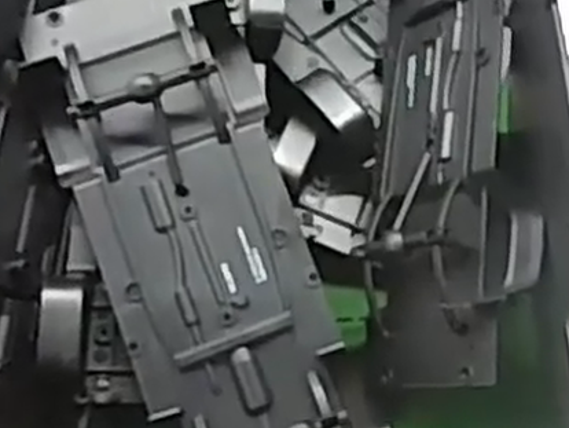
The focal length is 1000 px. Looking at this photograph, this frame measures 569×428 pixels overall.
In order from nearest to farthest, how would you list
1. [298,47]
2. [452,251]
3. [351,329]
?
[452,251] < [351,329] < [298,47]

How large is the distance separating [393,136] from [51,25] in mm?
131

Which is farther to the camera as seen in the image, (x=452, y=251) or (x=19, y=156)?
(x=19, y=156)

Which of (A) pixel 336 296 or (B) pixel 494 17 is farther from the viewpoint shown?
(A) pixel 336 296

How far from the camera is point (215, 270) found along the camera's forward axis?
0.35m

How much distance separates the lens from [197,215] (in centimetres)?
35.2

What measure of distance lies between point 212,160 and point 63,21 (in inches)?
3.01

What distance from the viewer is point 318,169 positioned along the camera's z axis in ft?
1.24

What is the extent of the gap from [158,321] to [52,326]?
34 millimetres

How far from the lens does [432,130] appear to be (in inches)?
13.54

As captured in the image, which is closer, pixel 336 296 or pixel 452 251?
pixel 452 251

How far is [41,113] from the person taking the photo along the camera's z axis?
14.66 inches

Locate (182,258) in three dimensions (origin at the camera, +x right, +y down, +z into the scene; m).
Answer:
(-0.035, 0.015, 0.349)

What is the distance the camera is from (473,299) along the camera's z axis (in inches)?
12.28

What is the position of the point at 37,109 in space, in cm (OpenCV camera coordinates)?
(-8.9, -3.8, 37.2)

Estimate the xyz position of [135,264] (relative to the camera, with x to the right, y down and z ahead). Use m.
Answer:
(-0.050, 0.017, 0.348)

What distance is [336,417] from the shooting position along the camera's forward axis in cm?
33.3

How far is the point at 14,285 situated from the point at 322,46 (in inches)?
5.86

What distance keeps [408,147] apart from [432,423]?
0.10m

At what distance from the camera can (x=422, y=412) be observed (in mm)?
359

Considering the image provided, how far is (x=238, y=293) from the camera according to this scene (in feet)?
1.14

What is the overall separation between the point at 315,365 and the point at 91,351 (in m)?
0.08

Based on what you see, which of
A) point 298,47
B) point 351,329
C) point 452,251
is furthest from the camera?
point 298,47
